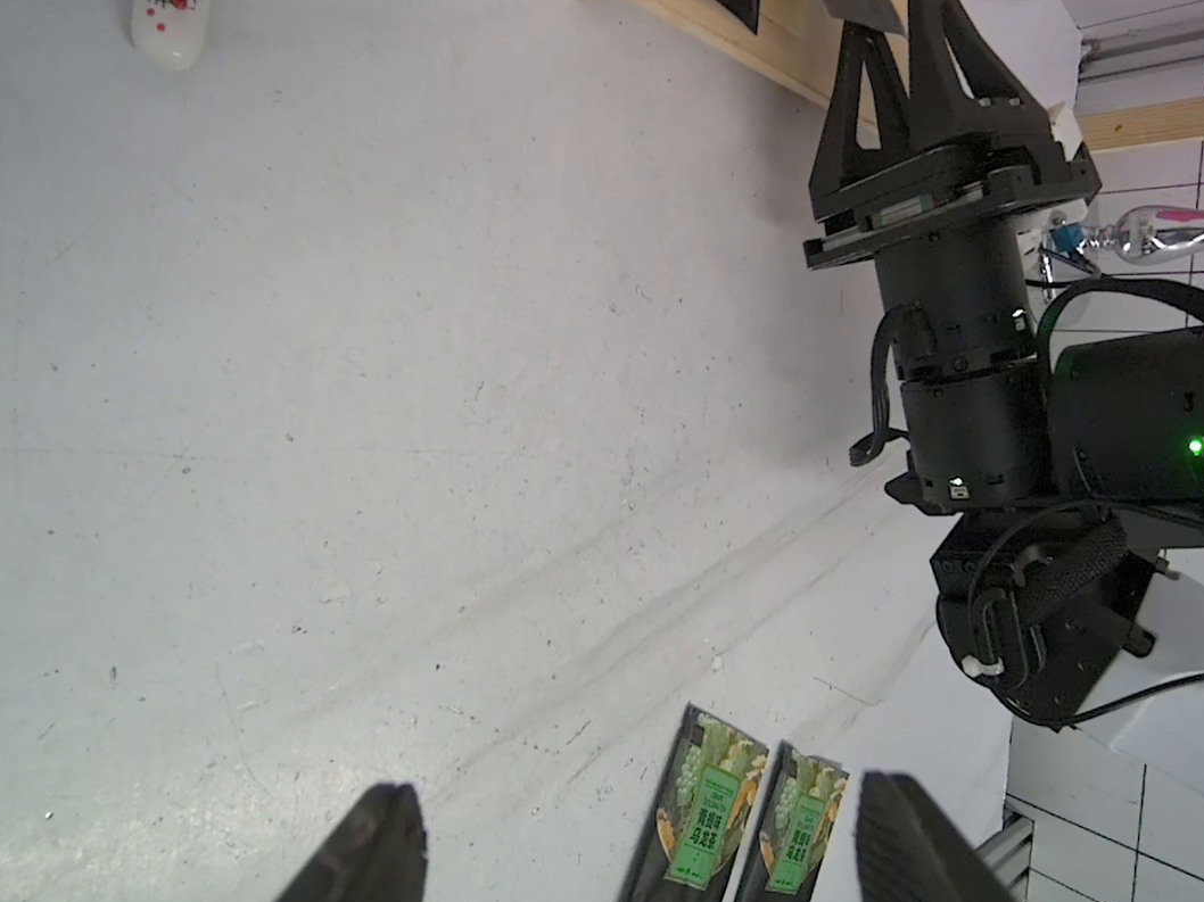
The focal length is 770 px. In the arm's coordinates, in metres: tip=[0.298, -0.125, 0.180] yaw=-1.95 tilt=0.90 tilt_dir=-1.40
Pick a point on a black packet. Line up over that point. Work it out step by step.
Black packet: pixel (715, 767)
Going straight down, the gripper lands at: (179, 555)
Offset right in the image ≈ 0.232 m
Offset up in the image ≈ -0.143 m
Image right, in the arm's axes = (cos(yaw), sin(yaw)) = (cos(-1.95), sin(-1.95)) = (-0.370, -0.929)
Image up, in the arm's axes = (-sin(yaw), cos(yaw)) = (0.929, -0.370)
Move = offset right · image right + offset up · image up = 0.232 · (-0.370, -0.929) + (-0.143) · (0.929, -0.370) = (-0.219, -0.163) m
New position = tip + move = (0.298, -0.125) + (-0.219, -0.163) = (0.079, -0.288) m
Distance to move = √((-0.219)² + (-0.163)²) = 0.273 m
Lined up already (within 0.02 m)? 0.273 ≥ 0.02, so no
